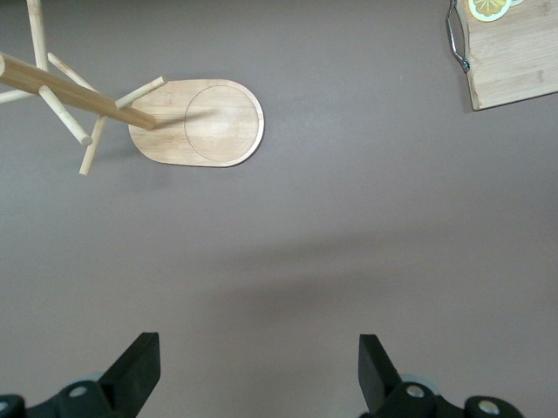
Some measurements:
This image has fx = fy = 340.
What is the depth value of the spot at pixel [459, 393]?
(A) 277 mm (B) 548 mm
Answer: (B)
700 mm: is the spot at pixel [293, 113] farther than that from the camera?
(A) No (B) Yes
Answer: (A)
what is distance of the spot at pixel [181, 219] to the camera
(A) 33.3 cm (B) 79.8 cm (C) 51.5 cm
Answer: (C)
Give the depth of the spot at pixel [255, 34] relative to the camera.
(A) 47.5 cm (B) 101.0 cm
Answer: (A)
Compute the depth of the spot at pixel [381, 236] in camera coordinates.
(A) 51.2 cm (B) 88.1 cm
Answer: (A)
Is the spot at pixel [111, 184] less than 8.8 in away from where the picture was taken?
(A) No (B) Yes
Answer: (A)
